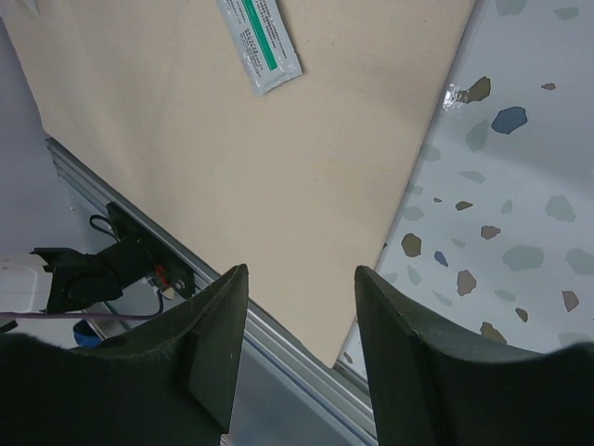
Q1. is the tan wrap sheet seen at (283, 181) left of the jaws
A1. yes

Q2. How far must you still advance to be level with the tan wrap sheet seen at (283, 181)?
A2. 13.2 cm along the approach axis.

